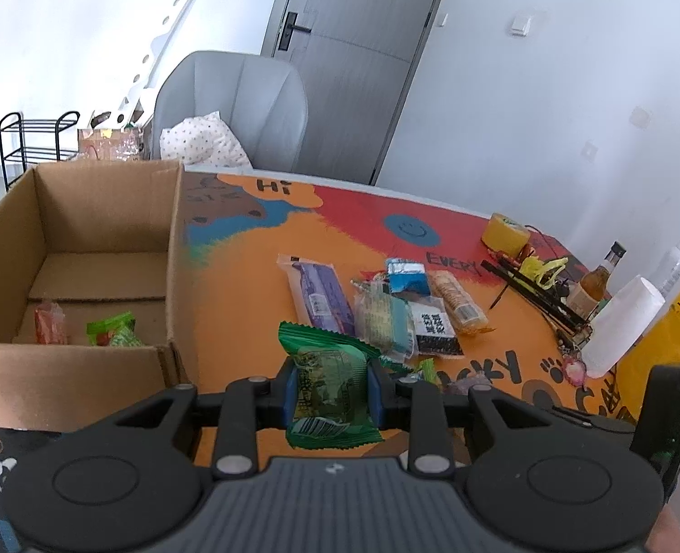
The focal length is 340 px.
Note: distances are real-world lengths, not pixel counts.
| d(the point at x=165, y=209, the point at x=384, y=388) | 26.1 cm |
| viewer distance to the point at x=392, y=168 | 192.1 cm |
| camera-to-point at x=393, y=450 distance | 20.8 cm |
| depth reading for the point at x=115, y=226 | 26.5 cm |
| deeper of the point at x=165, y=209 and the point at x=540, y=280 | The point at x=540, y=280 |
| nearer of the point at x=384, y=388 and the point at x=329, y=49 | The point at x=384, y=388 |
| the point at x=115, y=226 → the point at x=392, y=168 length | 183.4 cm |
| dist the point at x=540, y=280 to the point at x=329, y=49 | 168.7 cm |
